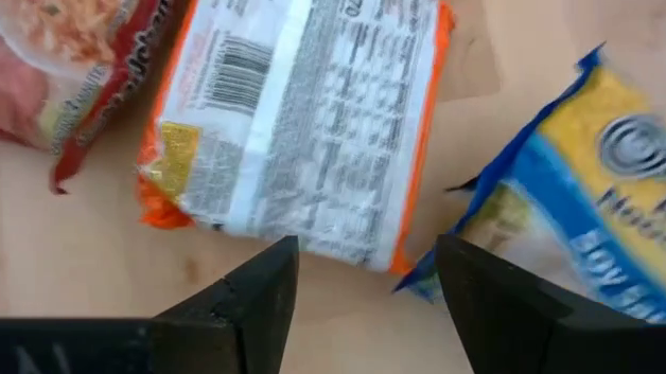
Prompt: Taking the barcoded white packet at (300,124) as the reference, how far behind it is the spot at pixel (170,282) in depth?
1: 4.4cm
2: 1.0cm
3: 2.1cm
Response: 3

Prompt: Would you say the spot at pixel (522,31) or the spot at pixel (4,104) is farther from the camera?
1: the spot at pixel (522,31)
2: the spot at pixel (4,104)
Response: 1

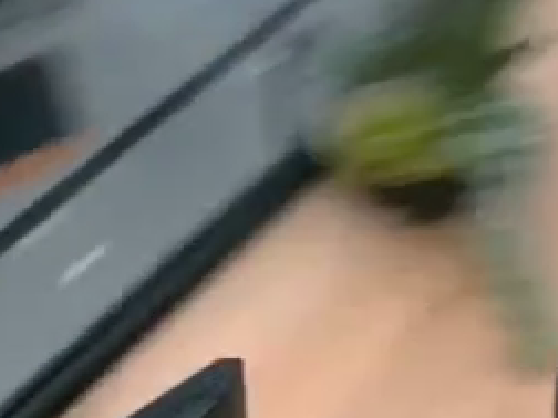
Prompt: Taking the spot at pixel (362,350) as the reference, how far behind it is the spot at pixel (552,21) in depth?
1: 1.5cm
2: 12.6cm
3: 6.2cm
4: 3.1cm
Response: 2

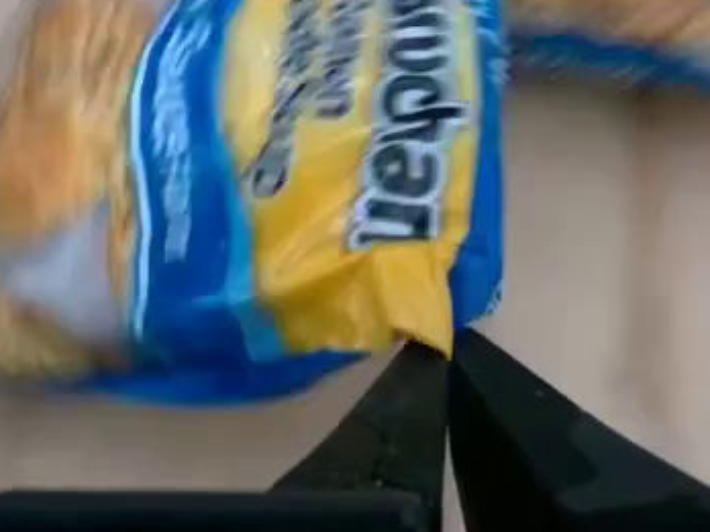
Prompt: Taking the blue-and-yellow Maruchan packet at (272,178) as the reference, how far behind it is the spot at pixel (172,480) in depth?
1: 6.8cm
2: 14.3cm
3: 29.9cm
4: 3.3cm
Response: 4

